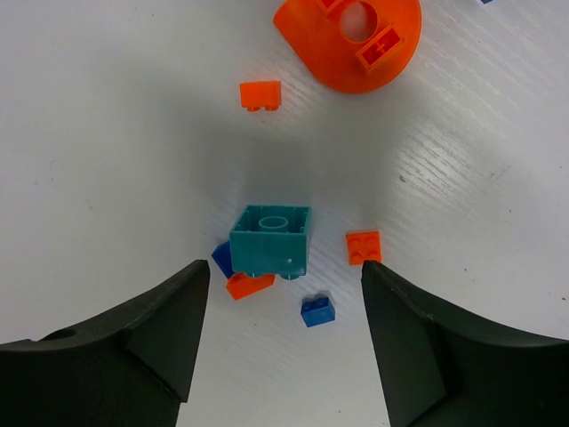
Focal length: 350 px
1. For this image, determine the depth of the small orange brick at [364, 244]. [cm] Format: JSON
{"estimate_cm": 16.7}
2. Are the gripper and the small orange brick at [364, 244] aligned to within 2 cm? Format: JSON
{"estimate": false}
